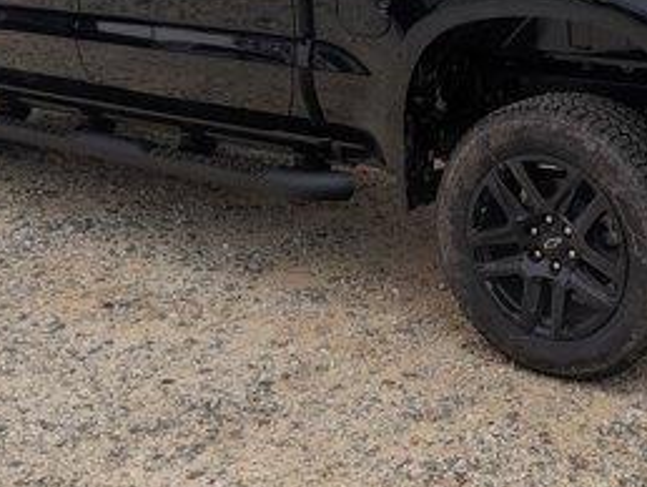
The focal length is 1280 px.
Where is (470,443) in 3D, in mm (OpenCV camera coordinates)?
(380, 511, 3344)

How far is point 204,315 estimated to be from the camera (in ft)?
14.0

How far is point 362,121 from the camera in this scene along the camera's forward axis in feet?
13.0

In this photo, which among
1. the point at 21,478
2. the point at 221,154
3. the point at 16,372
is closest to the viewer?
the point at 21,478

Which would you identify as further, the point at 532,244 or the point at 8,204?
the point at 8,204

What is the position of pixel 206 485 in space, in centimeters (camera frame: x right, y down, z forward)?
(-27, 58, 319)

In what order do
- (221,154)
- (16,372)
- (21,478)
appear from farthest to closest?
(221,154) → (16,372) → (21,478)

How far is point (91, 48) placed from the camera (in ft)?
15.5

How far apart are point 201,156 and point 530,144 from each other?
4.73 feet

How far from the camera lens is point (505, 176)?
365 centimetres

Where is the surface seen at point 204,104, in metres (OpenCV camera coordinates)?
(-0.41, -0.48, 4.44)

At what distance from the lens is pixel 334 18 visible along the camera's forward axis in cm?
388

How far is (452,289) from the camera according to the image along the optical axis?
12.6 feet

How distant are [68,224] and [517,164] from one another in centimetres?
229

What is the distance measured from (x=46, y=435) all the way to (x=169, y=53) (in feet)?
4.92

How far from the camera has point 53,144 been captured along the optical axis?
16.4ft

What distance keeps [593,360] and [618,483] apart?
1.65 feet

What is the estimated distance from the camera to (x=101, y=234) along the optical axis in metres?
5.12

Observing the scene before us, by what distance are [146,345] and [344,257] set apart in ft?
3.34

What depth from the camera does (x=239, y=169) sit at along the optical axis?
4.37 metres

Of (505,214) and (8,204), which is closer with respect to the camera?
(505,214)

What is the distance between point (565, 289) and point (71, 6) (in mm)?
2196

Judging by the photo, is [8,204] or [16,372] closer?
[16,372]
